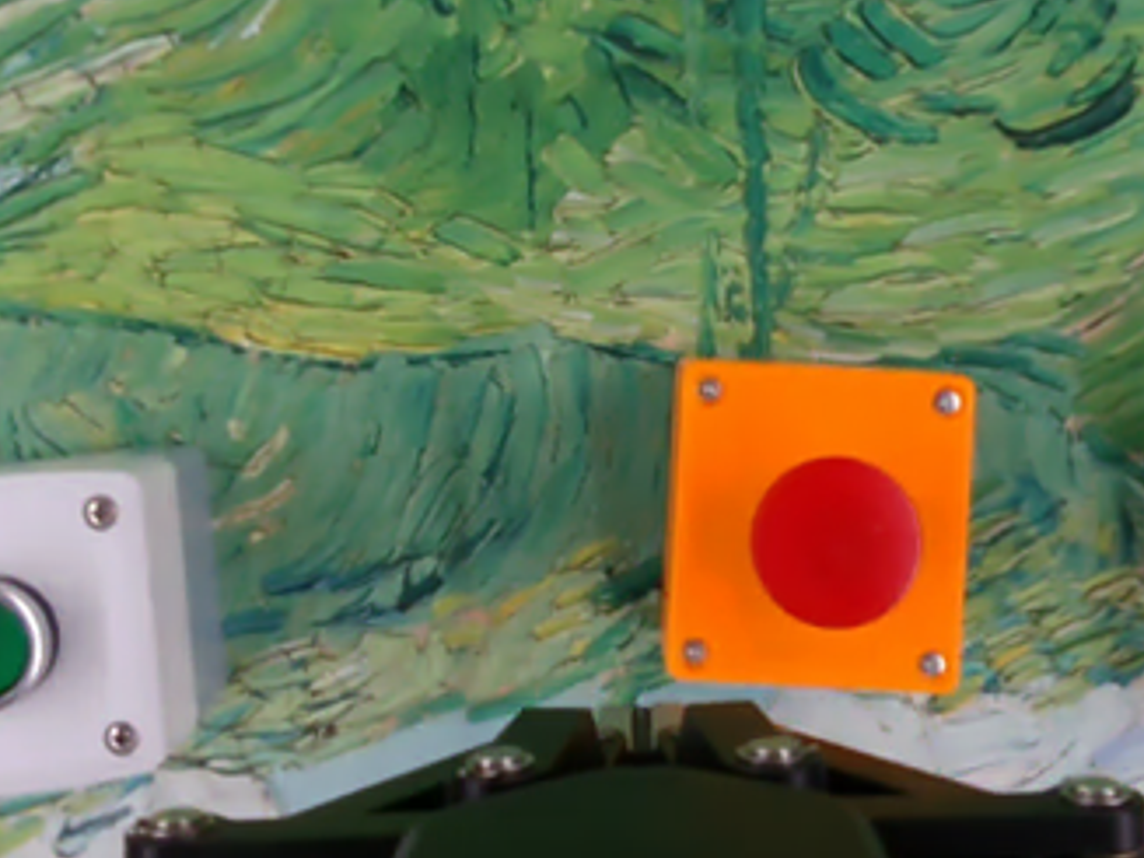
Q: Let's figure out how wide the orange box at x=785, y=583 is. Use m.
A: Something like 0.074 meters.
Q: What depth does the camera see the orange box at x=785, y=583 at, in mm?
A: I'd estimate 364 millimeters.
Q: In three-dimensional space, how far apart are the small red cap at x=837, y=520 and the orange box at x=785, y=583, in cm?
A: My estimate is 1.9 centimeters.
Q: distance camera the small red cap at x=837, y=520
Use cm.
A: I'd estimate 36.5 centimeters.
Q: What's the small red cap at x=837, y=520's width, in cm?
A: I'd say 3.8 centimeters.
